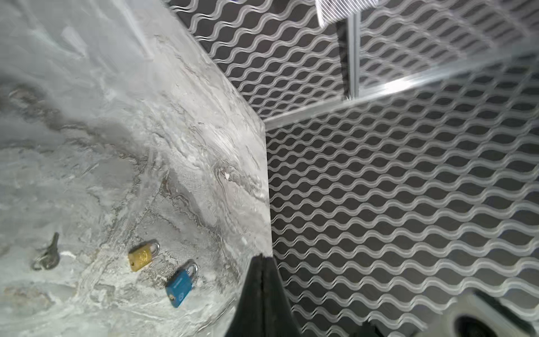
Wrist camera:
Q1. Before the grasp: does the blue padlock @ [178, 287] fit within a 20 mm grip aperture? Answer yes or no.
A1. No

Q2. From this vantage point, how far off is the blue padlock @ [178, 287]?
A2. Around 301 mm

